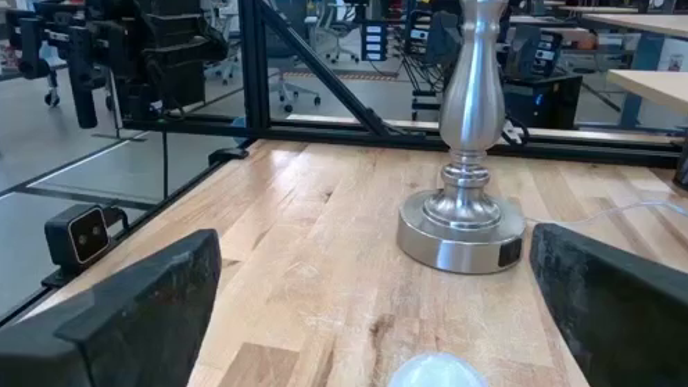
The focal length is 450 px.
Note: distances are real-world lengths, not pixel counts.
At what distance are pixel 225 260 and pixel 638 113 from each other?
352.1 centimetres

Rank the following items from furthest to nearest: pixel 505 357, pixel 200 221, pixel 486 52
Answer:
1. pixel 200 221
2. pixel 486 52
3. pixel 505 357

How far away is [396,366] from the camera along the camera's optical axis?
1.004 feet

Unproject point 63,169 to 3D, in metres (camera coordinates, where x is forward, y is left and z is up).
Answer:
(2.536, 1.620, 0.136)

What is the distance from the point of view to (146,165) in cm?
256.4

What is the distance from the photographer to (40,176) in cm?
246.3

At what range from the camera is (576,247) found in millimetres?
92

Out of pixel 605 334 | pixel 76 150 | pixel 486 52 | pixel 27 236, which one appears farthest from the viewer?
pixel 76 150

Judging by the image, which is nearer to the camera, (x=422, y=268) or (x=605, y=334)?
(x=605, y=334)

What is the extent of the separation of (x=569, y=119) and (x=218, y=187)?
2399mm

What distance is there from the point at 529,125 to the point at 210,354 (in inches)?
91.45

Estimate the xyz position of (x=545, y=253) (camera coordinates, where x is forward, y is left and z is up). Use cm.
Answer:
(10.3, -4.6, -1.3)

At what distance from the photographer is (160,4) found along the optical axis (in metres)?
3.167

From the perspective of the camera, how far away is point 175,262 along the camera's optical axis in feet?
0.276

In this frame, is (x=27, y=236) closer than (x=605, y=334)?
No

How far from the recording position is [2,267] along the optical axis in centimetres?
167.2

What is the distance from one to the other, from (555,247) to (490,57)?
0.335 m

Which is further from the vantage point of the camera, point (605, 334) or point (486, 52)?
point (486, 52)

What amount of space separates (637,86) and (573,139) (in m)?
0.348

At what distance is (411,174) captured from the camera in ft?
2.083

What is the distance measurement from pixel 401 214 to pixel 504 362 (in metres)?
0.179

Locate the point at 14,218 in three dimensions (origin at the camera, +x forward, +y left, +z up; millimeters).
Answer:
(2021, 1517, -115)

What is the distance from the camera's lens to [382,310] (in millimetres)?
363
